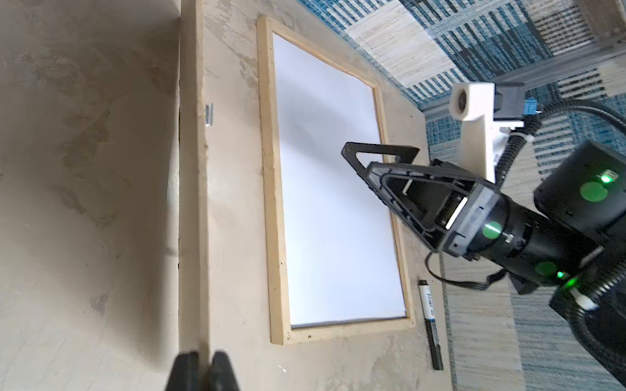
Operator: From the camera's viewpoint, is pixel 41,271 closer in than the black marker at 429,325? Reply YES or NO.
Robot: YES
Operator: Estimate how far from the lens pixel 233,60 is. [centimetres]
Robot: 51.4
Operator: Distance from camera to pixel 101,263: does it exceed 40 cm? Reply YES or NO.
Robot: NO
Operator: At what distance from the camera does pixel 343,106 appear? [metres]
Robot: 0.712
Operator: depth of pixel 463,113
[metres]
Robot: 0.383
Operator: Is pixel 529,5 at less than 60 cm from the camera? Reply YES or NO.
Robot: NO
